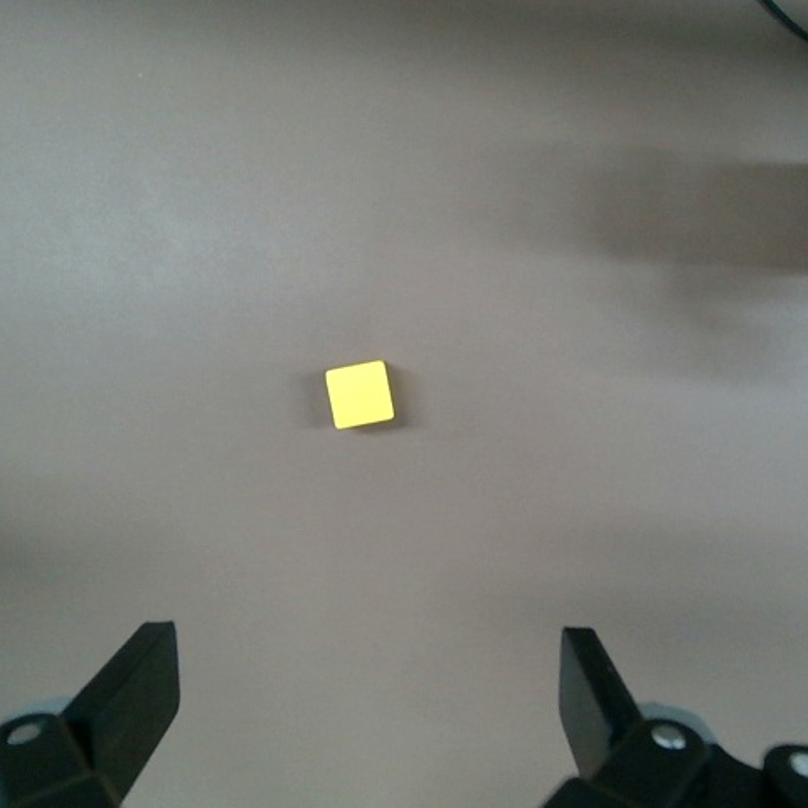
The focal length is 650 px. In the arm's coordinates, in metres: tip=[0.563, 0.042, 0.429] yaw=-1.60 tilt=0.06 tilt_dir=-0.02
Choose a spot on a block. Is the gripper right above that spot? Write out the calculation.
Block: pixel (361, 396)
Going straight down, the gripper lands at: (402, 445)
Error right in the image ~ -0.033 m
Error up in the image ~ 0.047 m
Image right, in the arm's axes = (cos(yaw), sin(yaw)) = (cos(-1.60), sin(-1.60)) = (-0.029, -1.000)
Image up, in the arm's axes = (-sin(yaw), cos(yaw)) = (1.000, -0.029)
Move = error right * image right + error up * image up = -0.033 * (-0.029, -1.000) + 0.047 * (1.000, -0.029) = (0.048, 0.032) m
New position = tip + move = (0.563, 0.042) + (0.048, 0.032) = (0.611, 0.074) m
Length of the move = sqrt(0.048**2 + 0.032**2) = 0.058 m
Lined up (within 0.02 m)? 0.058 >= 0.02, so no
